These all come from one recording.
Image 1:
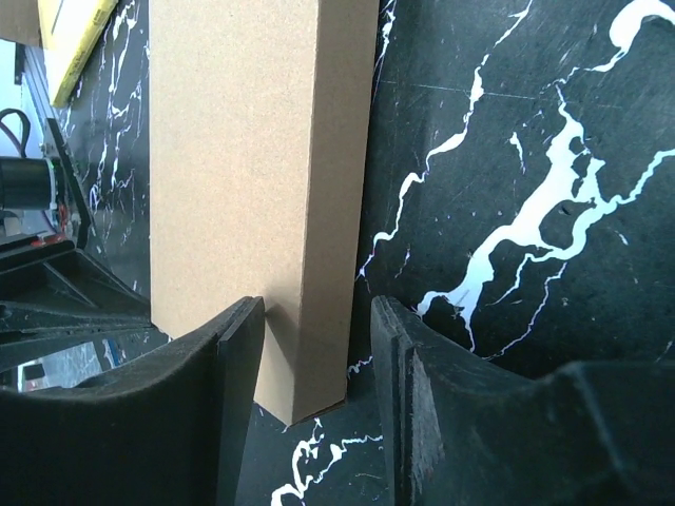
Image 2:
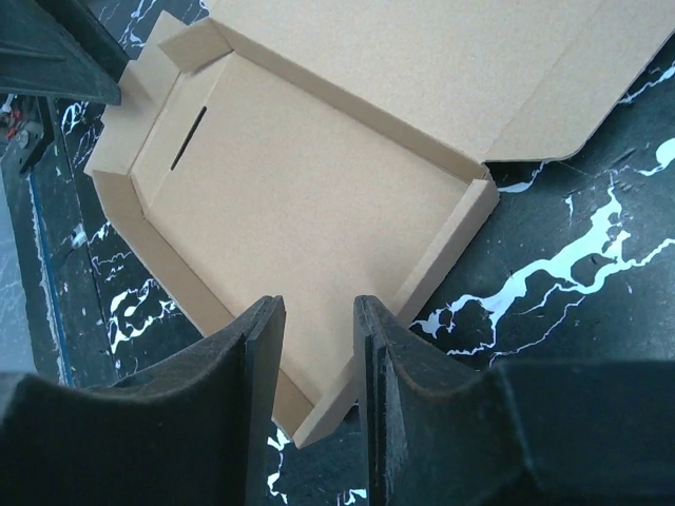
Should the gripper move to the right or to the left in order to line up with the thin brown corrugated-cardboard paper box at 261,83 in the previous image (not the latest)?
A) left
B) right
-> A) left
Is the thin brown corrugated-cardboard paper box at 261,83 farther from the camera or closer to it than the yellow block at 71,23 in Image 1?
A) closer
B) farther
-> A) closer
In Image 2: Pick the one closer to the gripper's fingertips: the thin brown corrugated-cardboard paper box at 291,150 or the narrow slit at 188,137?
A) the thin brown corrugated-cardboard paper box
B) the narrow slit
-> A) the thin brown corrugated-cardboard paper box
